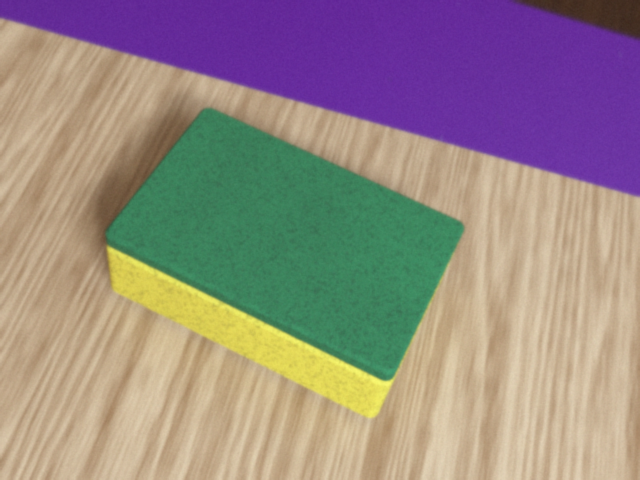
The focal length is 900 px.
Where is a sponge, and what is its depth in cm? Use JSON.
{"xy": [282, 258], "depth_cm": 25.6}
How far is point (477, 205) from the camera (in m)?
0.318
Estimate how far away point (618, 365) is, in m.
0.287
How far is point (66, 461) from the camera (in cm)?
24.6
